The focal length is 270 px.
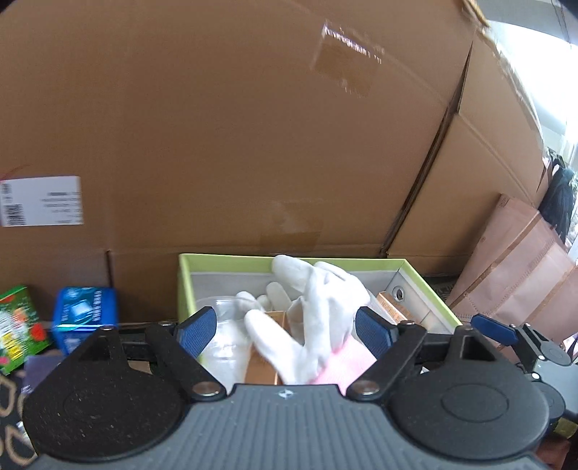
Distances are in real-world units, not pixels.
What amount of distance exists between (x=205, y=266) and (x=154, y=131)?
0.388 ft

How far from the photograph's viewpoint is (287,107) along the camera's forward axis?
0.602ft

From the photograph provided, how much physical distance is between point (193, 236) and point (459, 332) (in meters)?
0.200

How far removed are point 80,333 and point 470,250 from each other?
65.4 cm

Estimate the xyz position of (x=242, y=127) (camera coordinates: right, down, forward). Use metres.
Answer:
(-0.030, -0.085, 0.180)

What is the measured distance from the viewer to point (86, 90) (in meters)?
0.113

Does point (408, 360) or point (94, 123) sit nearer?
point (408, 360)

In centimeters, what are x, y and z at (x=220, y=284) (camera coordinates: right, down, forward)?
(-5.7, 3.6, 23.6)

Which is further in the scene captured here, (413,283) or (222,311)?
(413,283)

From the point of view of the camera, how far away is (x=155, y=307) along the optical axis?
239mm

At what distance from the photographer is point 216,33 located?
0.128 meters

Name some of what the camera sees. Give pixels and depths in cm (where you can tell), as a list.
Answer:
- white shipping label (42, 201)
- blue packet (85, 318): 16.3 cm
- green snack pack (16, 325)
- pink cuff (345, 365)

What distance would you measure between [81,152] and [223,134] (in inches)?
4.06

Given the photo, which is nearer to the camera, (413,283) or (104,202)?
(104,202)

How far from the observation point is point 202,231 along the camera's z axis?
218 mm

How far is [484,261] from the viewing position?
0.358 metres

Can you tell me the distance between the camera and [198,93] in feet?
0.494

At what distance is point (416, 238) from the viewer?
0.368m
